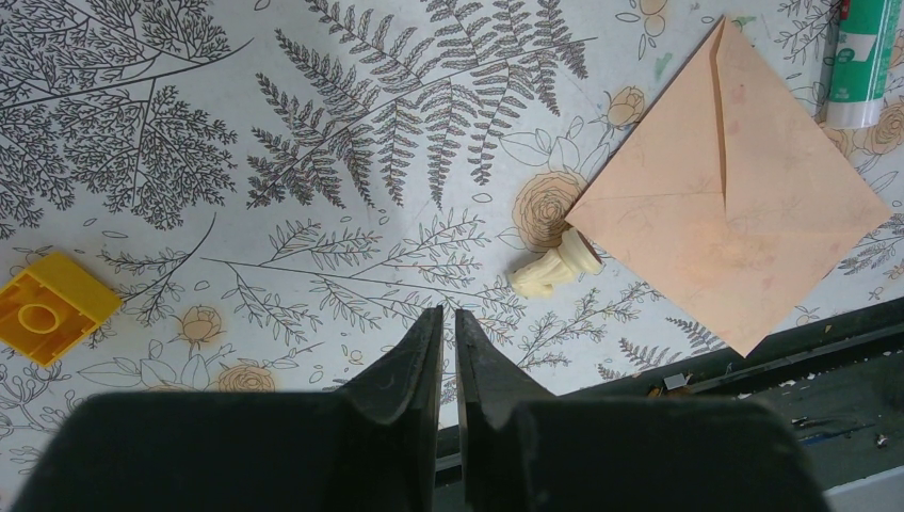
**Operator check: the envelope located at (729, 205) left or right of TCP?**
right

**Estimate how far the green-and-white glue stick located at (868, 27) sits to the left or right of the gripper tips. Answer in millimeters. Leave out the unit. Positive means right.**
+182

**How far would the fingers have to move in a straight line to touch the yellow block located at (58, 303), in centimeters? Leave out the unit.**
15.5

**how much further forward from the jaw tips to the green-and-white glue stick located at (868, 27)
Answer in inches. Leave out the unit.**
4.9

